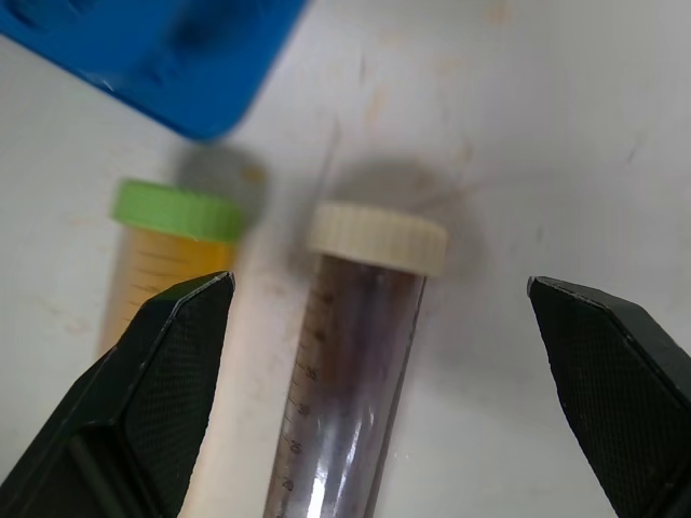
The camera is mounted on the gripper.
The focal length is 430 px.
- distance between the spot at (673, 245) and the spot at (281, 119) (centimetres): 12.0
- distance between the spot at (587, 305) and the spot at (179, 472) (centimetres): 7.7
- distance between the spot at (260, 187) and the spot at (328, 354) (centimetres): 6.1
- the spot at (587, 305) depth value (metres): 0.078
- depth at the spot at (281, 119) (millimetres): 138
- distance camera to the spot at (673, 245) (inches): 4.5
